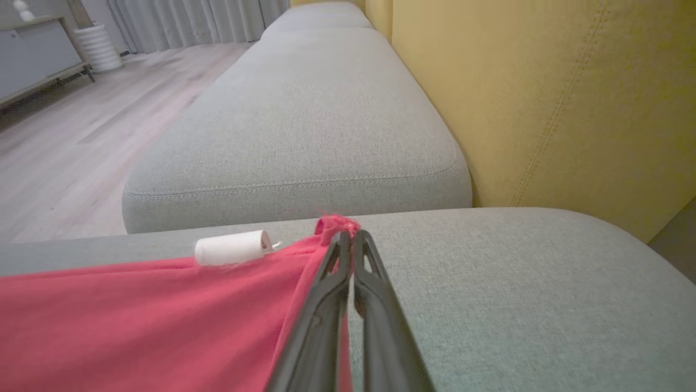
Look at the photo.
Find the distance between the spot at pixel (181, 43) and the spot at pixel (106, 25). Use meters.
around 0.685 m
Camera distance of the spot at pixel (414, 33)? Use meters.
around 0.770 m
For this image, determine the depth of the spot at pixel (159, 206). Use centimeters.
around 37.9 cm
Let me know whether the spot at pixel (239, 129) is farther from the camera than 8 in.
yes
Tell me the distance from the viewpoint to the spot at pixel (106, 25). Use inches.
around 101.2 in
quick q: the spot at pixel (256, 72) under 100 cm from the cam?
yes
